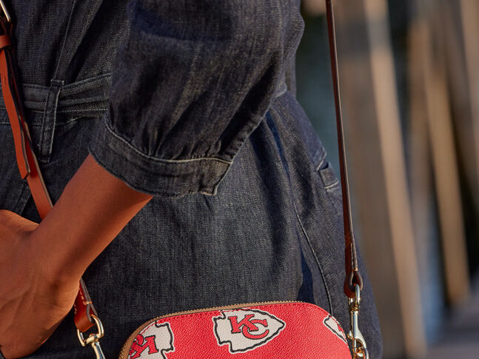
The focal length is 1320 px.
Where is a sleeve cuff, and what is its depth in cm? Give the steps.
Location: (155, 167)
Endpoints: (89, 148), (218, 185)
Span in the image = √((218 − 89)² + (185 − 148)²) = 134 px
Real span ≈ 9.6 cm
Distance = focal length × real span / span in the image = 1320 × 9.6 / 134 = 94.6 cm
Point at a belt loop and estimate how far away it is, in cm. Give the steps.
Location: (49, 120)
Endpoints: (43, 161), (55, 80)
Span in the image = √((55 − 43)² + (161 − 80)²) = 82 px
Real span ≈ 6.4 cm
Distance = focal length × real span / span in the image = 1320 × 6.4 / 82 = 103.0 cm
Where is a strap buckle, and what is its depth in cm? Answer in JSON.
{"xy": [357, 333], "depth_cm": 108.2}
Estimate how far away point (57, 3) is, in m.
1.020
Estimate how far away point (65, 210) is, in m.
0.973
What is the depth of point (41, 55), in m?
1.035
